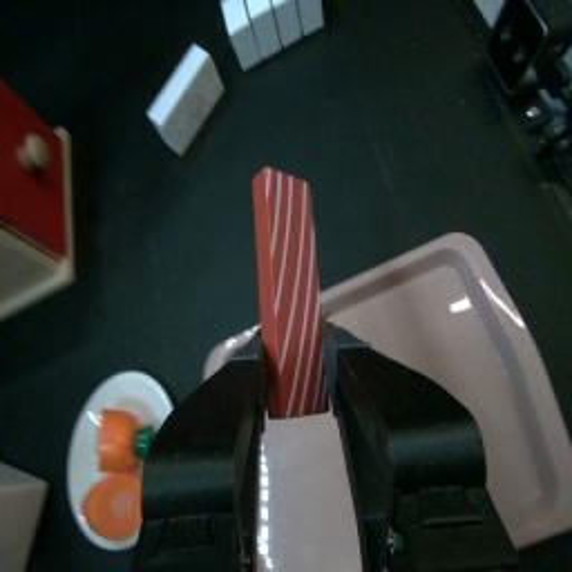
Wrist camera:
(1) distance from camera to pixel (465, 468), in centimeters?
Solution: 7.1 cm from the camera.
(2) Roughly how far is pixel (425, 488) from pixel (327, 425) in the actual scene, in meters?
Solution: About 0.202 m.
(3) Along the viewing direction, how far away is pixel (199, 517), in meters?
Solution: Looks like 0.070 m.
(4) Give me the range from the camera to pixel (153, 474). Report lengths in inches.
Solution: I'd say 2.8 in.
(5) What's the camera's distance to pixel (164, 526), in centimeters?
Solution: Pixel (164, 526) sits about 6.9 cm away.
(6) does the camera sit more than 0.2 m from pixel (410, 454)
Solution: No
